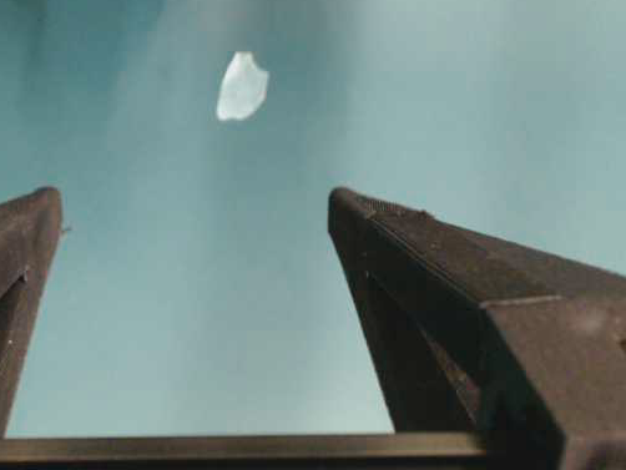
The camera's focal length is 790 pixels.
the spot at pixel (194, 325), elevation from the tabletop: 0 millimeters
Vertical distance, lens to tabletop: 207 millimeters
